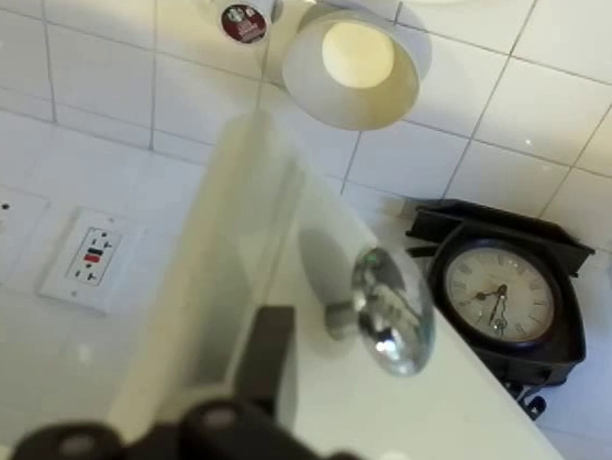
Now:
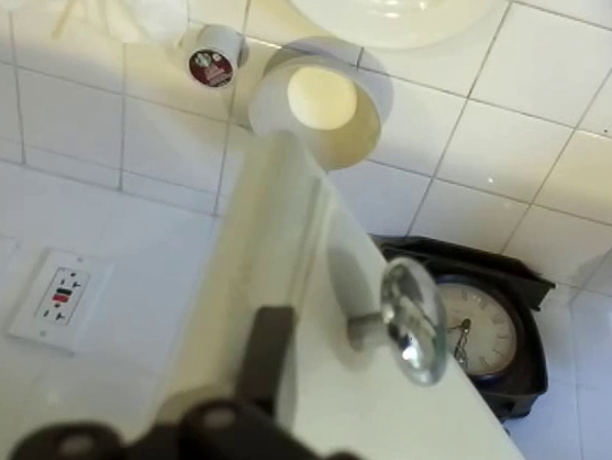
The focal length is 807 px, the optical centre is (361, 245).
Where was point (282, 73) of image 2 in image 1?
[317, 28]
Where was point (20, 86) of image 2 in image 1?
[50, 42]
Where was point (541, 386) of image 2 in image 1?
[578, 354]
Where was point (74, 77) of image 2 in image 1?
[104, 33]
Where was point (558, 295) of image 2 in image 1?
[597, 261]
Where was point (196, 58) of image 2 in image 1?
[228, 13]
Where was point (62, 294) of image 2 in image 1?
[93, 254]
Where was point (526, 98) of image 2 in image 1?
[571, 56]
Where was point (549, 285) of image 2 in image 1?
[588, 251]
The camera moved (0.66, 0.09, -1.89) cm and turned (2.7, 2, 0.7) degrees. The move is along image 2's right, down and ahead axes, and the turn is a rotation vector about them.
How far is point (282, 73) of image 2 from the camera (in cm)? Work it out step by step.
Same point in image 1: (317, 28)
Lens distortion: small
Without the rotation = (317, 28) rotated by (-2.7, -2, -0.7) degrees = (287, 69)
Shift in x = 287 − 282 = 5 px, too small to triangulate
Depth by eye ≈ 75.2 cm
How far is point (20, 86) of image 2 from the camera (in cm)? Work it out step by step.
Same point in image 1: (50, 42)
Lens distortion: small
Without the rotation = (50, 42) rotated by (-2.7, -2, -0.7) degrees = (18, 83)
Shift in y = 83 − 86 = -3 px, too small to triangulate
Depth by eye ≈ 83.6 cm
